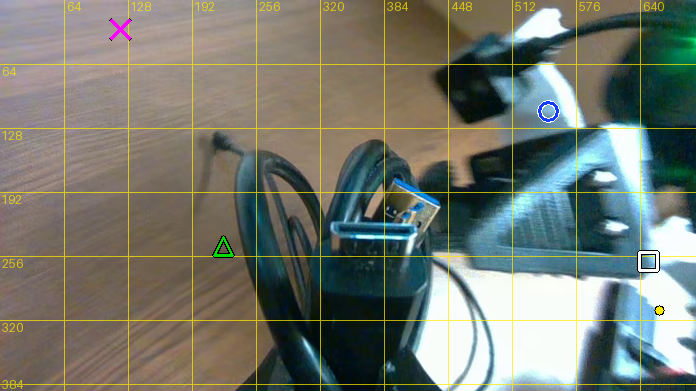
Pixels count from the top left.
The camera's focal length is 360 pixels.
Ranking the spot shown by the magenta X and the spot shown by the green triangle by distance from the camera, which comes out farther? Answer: The spot shown by the magenta X
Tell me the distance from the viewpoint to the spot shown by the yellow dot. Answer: 48.7 cm
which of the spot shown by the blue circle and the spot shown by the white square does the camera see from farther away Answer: The spot shown by the blue circle
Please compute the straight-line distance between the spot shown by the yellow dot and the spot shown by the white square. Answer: 48.2 cm
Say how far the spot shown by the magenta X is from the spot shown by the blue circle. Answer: 45.6 cm
